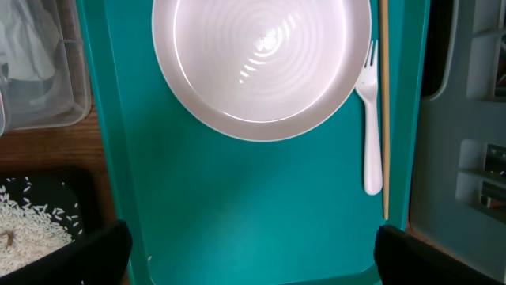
### Ignoring the half of the frame that the white fork at (366, 87) is missing from, which half remains to look at, right or left?
right

### Would pushing the white fork at (366, 87) toward the gripper mean moving it leftward in the camera's view?
yes

### Which side edge of the image, left or right, would the thin wooden stick at (383, 51) reach if pushed sideways along the longest route out?
left

